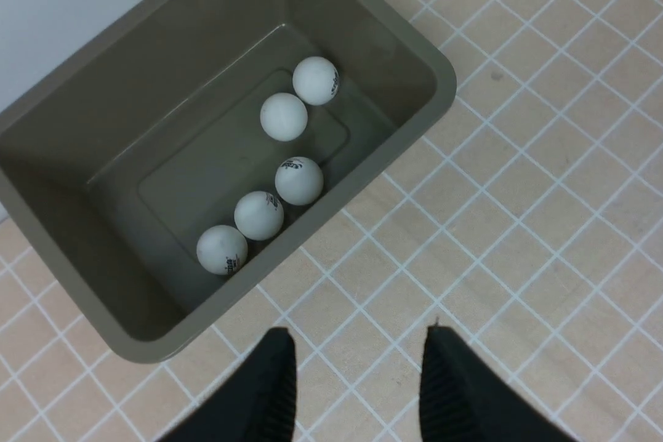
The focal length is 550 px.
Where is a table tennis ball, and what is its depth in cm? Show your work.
Location: (284, 112)
Edge pixels: (284, 93), (284, 141)
Apparent span = 141 - 93 = 48 px
Physical span ~ 4.0 cm
Distance = focal length * physical span / apparent span = 550 * 4.0 / 48 = 45.8 cm
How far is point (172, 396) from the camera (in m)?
0.44
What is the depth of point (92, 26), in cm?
39.9
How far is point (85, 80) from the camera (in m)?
0.41
